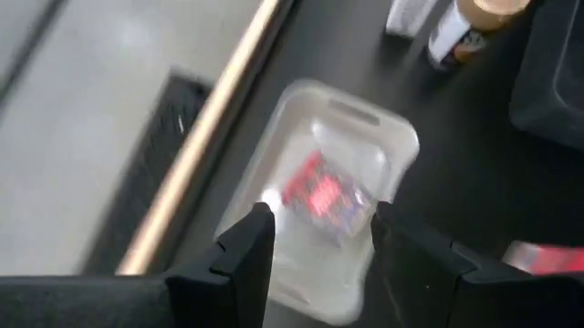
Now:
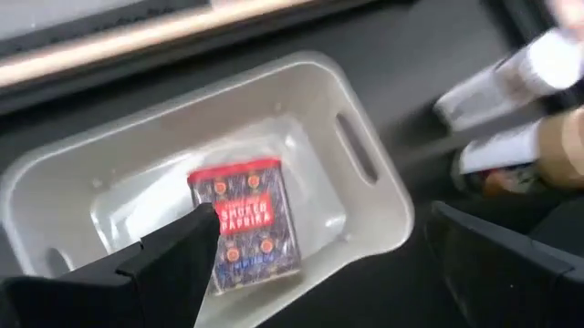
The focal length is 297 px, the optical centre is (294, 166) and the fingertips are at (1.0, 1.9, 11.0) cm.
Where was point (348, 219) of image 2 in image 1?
[383, 149]
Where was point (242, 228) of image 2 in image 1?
[329, 205]
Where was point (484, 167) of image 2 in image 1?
[449, 48]
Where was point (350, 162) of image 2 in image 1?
[358, 120]
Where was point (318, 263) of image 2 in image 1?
[383, 191]
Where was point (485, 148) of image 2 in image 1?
[439, 36]
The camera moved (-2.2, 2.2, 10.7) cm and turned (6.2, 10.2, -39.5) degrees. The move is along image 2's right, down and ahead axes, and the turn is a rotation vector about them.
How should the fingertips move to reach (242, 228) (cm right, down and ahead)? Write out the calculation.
Same point in image 1: (329, 205)
Lens distortion: small
Without the rotation = (329, 205) rotated by (-6.2, -10.2, 39.5) degrees = (236, 232)
Disparity in x = 236 - 242 = -6 px, too small to triangulate
Depth by eye ~ 19.3 cm
Right of the camera = (x - centre x) * depth / focal length = (242 - 294) * 19.3 / 297 = -3.4 cm
Down from the camera = (y - centre y) * depth / focal length = (228 - 166) * 19.3 / 297 = 4.0 cm
From the fingertips = (right, down, depth) - fingertips = (-3.4, 4.0, 19.3) - (1.0, 1.9, 11.0) = (-4.4, 2.1, 8.3) cm
Is that point where the fingertips would close? no
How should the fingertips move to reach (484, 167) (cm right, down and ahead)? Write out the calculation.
Same point in image 1: (449, 48)
Lens distortion: small
Without the rotation = (449, 48) rotated by (-6.2, -10.2, 39.5) degrees = (413, 185)
Disparity in x = 413 - 484 = -71 px
Pixels from centre = 413 - 294 = 119 px
Depth = (focal length * move right - pixels from centre * move ahead) / disparity = (297 * (-2.2) - 119 * 10.7) / (-71) = (-653.4 - 1273.3) / (-71) = -1926.7 / (-71) = 27.1 cm
Right of the camera ~ 17.6 cm
Down from the camera ~ 0.1 cm
From the fingertips = (right, down, depth) - fingertips = (17.6, 0.1, 27.1) - (1.0, 1.9, 11.0) = (16.6, -1.8, 16.1) cm
Is that point where the fingertips would close? no
